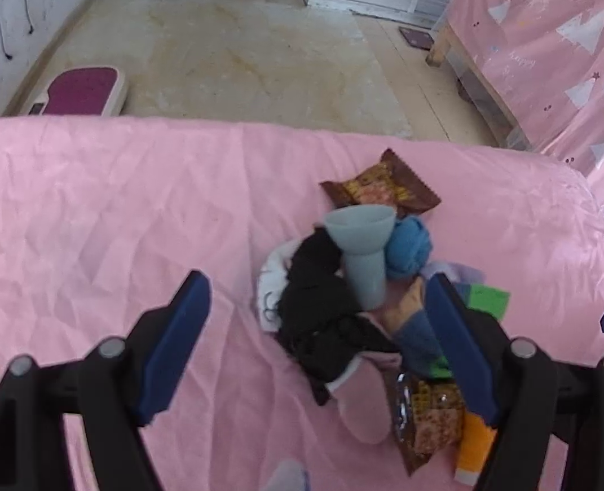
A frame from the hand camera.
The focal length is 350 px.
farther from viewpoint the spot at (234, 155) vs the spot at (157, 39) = The spot at (157, 39)
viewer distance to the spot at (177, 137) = 8 inches
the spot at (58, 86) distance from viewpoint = 40 inches
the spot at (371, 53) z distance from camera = 67 inches
